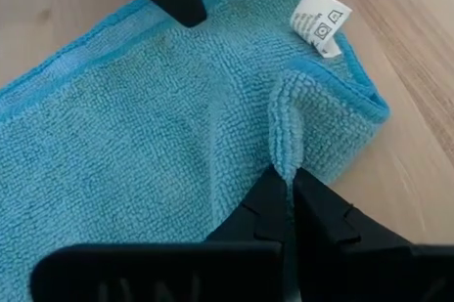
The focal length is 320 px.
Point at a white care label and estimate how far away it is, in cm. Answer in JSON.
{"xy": [317, 21], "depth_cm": 13.1}
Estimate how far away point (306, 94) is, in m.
0.112
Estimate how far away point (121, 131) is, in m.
0.137
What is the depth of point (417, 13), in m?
0.145
